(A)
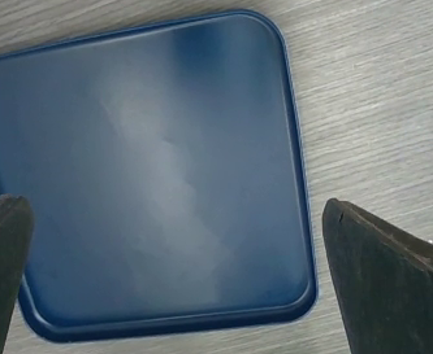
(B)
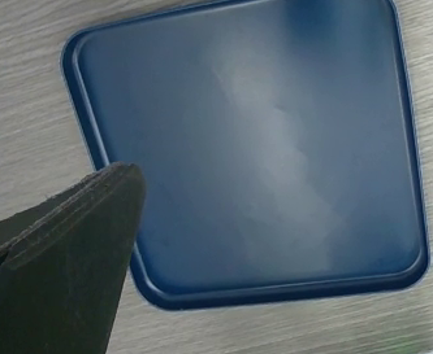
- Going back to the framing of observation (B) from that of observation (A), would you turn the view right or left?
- left
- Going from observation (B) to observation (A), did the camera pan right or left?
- right
